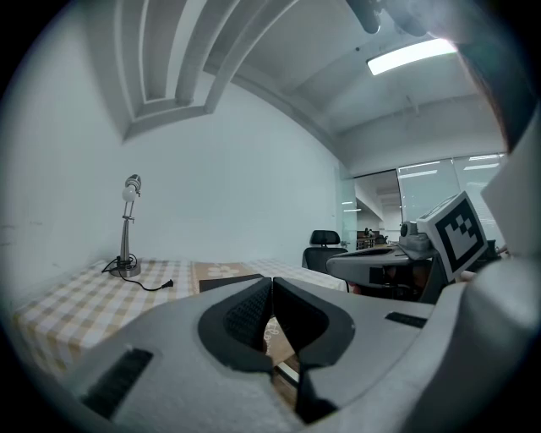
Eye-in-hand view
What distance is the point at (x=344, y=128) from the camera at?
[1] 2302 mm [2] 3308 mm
1
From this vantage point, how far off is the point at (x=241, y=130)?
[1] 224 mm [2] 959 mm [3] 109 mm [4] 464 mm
2
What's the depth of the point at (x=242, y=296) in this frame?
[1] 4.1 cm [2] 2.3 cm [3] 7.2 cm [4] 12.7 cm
3
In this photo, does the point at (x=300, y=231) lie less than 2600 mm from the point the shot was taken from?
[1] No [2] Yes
2
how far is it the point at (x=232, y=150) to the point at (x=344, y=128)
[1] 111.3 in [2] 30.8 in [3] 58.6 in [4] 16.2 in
1
